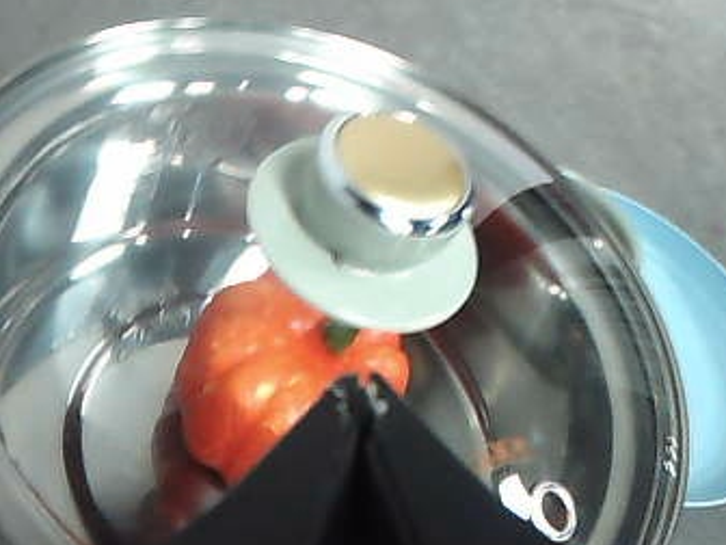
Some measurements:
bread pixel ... Bread not visible.
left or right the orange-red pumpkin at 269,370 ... Left.
